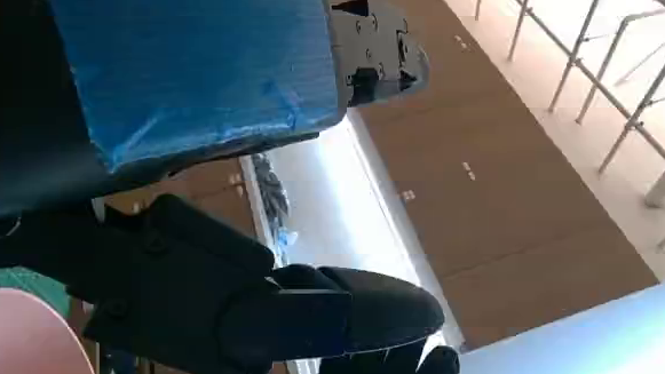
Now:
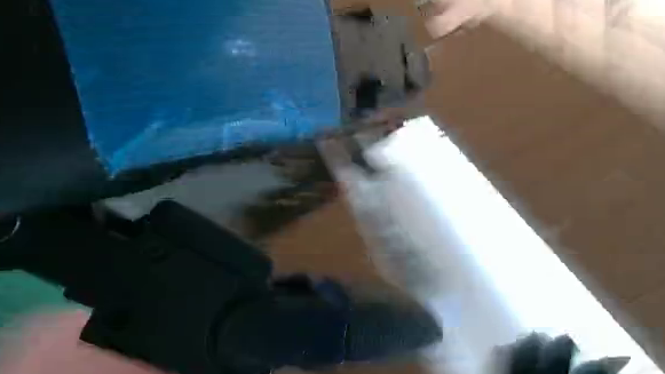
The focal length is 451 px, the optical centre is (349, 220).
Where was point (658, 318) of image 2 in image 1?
[487, 285]
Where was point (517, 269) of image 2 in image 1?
[383, 217]
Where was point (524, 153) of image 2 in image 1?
[418, 109]
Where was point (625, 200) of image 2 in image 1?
[491, 177]
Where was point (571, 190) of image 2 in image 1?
[449, 155]
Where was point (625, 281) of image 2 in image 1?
[471, 248]
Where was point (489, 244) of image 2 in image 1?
[363, 187]
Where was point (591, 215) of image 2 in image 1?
[459, 183]
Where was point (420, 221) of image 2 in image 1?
[303, 149]
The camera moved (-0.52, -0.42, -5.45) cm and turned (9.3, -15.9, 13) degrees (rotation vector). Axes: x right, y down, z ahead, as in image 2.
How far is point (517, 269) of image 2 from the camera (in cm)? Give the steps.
Same point in image 1: (383, 217)
Lens distortion: small
With the camera's turn undone = (383, 217) rotated by (-9.3, 15.9, -13) degrees = (522, 270)
Shift in x = 522 - 517 = 5 px, too small to triangulate
Depth ≈ 192.5 cm
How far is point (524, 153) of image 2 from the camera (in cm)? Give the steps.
Same point in image 1: (418, 109)
Lens distortion: small
With the camera's turn undone = (418, 109) rotated by (-9.3, 15.9, -13) degrees = (529, 151)
Shift in x = 529 - 524 = 5 px, too small to triangulate
Depth ≈ 218.4 cm
